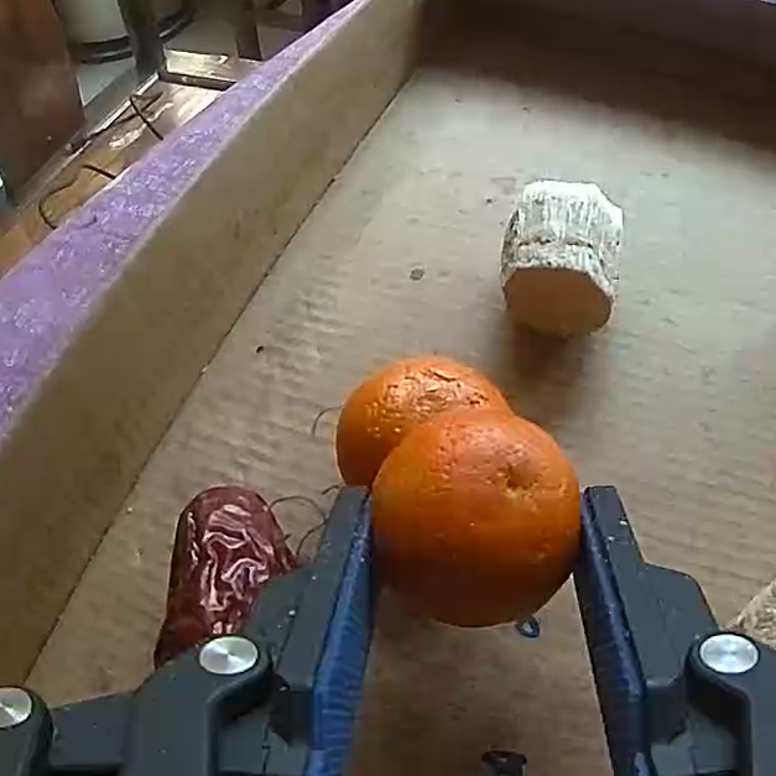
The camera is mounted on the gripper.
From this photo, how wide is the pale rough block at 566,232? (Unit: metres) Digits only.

0.026

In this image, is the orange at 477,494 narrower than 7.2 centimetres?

yes

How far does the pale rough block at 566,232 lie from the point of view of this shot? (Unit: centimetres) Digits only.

17.0

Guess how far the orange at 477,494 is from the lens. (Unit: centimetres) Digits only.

10.5

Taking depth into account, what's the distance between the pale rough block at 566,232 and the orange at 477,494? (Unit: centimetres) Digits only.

8.0

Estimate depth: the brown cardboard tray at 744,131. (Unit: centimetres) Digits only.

24.9

